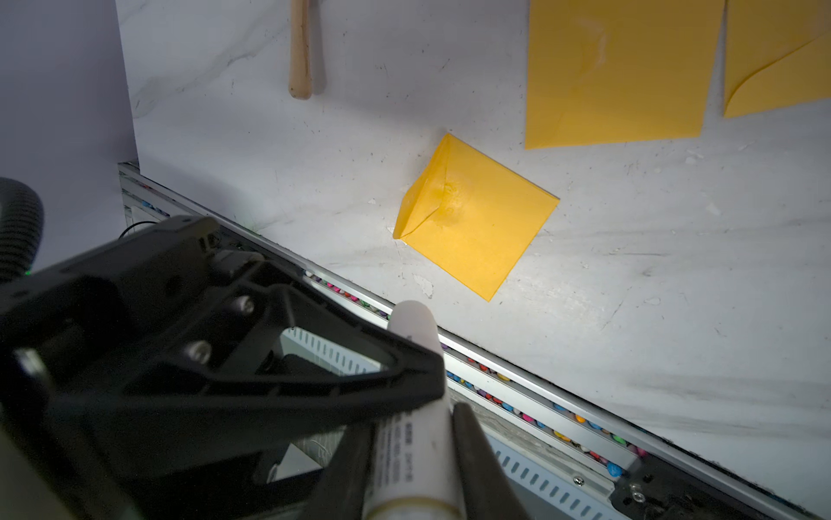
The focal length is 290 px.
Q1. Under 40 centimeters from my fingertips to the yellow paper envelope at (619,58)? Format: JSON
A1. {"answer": true}

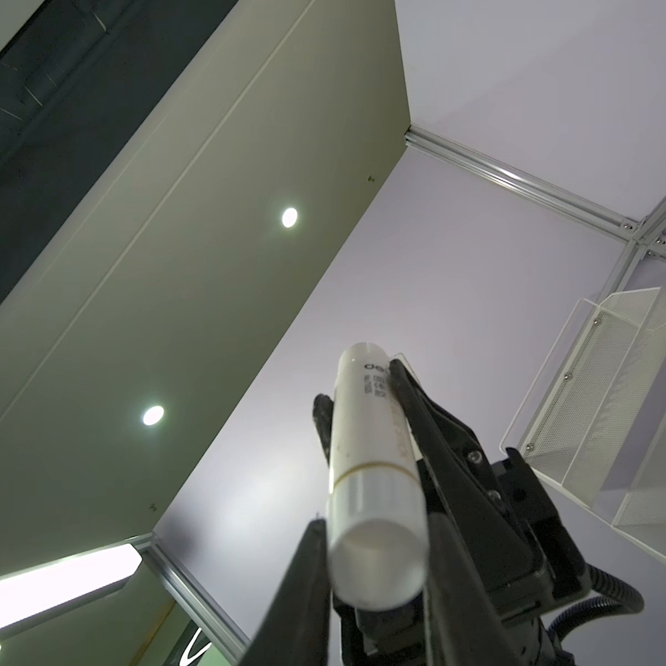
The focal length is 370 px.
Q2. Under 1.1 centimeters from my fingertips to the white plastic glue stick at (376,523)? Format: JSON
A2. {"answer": false}

